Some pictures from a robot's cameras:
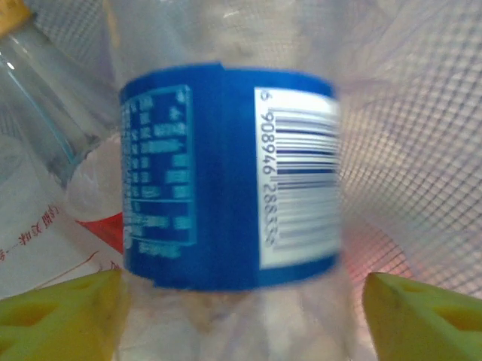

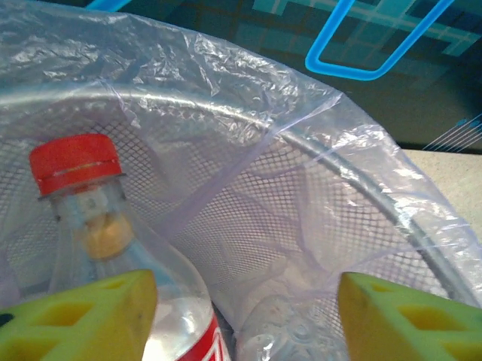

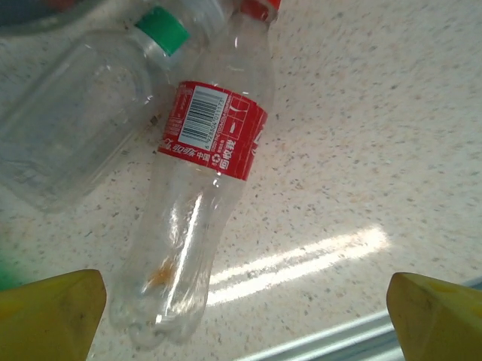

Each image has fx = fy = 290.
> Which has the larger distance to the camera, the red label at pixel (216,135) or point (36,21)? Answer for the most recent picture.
point (36,21)
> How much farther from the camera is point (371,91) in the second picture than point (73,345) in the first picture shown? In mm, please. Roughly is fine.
373 millimetres
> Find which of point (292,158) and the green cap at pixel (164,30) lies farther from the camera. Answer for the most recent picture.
point (292,158)
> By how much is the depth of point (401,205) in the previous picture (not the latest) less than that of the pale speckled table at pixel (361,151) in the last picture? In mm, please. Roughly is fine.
120 millimetres
